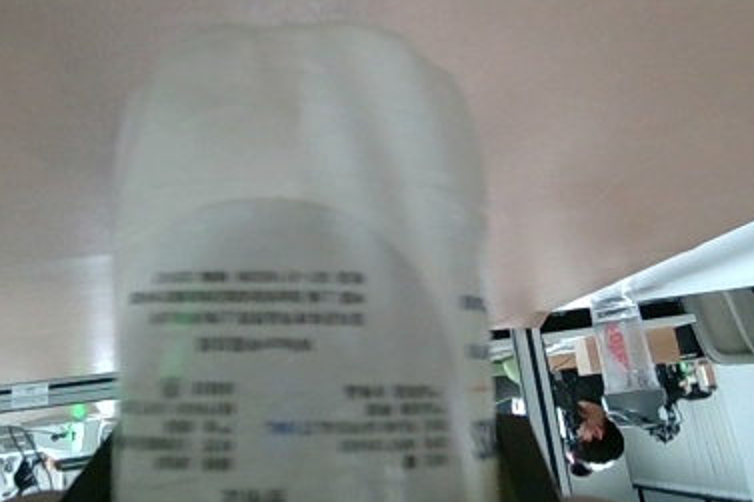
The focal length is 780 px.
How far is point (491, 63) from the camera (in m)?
0.297
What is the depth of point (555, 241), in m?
0.668
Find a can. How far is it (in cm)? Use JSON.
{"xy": [297, 349], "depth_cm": 12.0}
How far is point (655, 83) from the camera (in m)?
0.339
